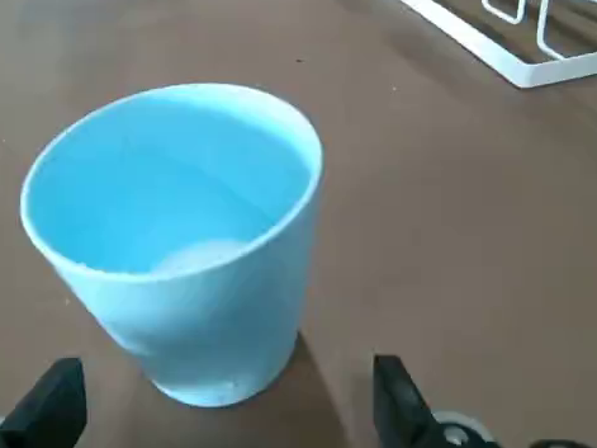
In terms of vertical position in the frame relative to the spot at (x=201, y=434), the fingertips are further up.
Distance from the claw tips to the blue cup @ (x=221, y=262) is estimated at 6.6cm.
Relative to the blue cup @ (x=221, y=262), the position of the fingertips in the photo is lower.
